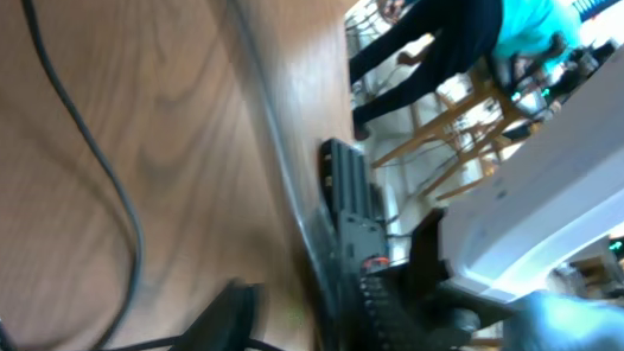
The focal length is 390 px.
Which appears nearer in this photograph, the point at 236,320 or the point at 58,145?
the point at 236,320

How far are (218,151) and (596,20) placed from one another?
115.55 inches

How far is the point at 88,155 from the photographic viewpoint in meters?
0.289

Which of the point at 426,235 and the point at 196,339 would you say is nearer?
the point at 196,339

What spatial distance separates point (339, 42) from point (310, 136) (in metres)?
0.245

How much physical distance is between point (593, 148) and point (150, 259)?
0.932 feet

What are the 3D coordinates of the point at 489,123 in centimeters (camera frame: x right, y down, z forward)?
(98.0, -28.7, 213.6)

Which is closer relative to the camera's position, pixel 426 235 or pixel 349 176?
pixel 426 235

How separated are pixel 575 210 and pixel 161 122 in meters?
0.315

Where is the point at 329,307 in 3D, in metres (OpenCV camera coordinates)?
(0.016, 0.128, 0.378)

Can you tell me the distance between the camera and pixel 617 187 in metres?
0.181

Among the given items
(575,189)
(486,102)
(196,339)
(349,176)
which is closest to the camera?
(196,339)

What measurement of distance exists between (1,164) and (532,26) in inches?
59.87

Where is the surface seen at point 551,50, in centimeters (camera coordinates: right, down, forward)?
(85.4, -44.8, 136.7)

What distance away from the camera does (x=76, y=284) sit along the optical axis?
9.85 inches

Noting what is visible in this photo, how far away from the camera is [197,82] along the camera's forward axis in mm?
394

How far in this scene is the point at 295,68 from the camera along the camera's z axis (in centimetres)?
52.7

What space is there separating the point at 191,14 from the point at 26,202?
274 mm

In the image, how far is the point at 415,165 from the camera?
2393 mm

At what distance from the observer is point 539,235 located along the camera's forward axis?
21.6cm

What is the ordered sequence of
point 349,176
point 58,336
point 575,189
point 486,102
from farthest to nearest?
point 486,102 > point 349,176 > point 58,336 > point 575,189

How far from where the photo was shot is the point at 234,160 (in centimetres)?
38.5

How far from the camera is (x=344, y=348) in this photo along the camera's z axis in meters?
0.371
